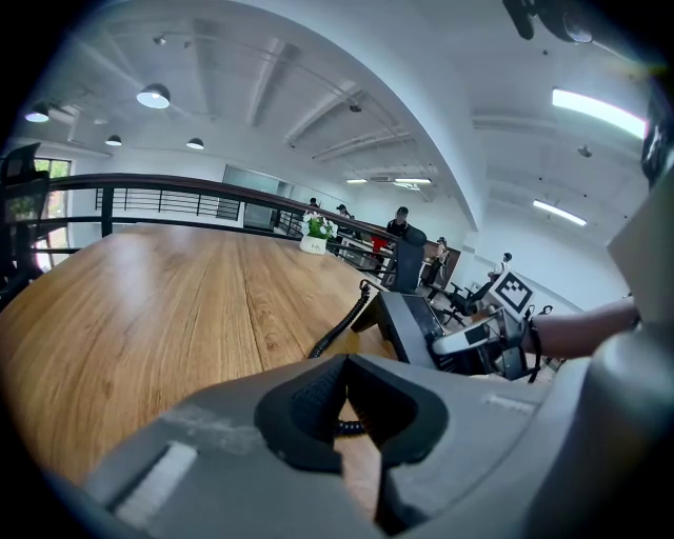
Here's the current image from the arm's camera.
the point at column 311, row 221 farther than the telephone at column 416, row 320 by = 43.6 cm
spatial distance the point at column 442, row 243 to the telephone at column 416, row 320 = 406.5 cm
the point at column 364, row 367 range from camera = 8.4 cm
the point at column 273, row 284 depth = 35.3 cm
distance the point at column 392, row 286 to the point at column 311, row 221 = 100.0 cm
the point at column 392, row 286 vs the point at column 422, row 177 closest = the point at column 392, row 286
